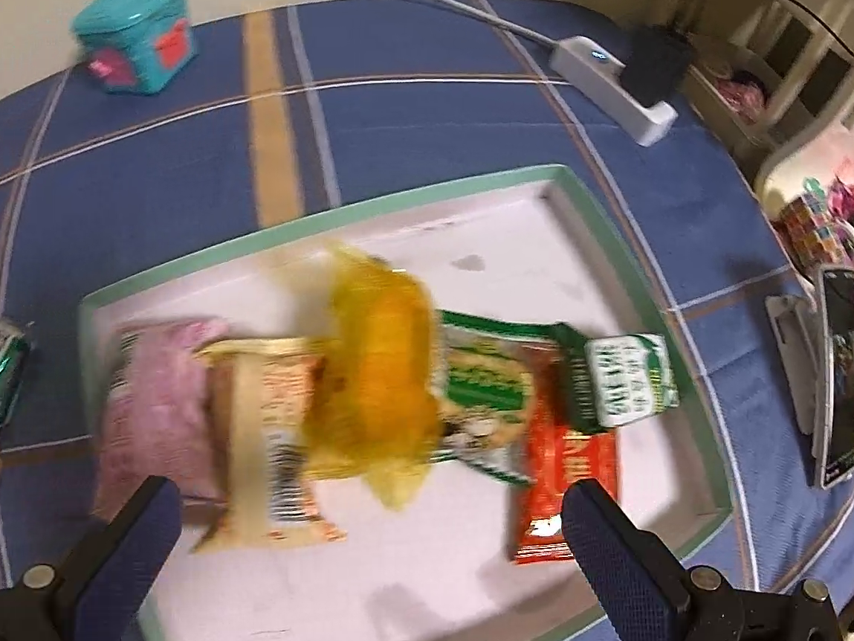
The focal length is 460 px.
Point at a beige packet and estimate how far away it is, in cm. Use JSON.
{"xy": [271, 439], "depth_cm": 17.2}
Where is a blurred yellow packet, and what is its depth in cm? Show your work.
Position in the image: (383, 372)
Opposite edges: (363, 480), (400, 270)
Size in pixels = √((400 − 363)² + (480 − 270)²) = 213 px
True size ≈ 8.8 cm
Depth = focal length × true size ÷ size in pixels = 460 × 8.8 ÷ 213 = 19.0 cm
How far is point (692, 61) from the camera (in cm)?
23.9
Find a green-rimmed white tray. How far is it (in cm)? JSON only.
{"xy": [435, 194], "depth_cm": 24.3}
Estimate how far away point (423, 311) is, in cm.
18.7
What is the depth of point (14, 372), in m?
0.207
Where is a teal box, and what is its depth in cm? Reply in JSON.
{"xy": [137, 34], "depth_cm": 24.9}
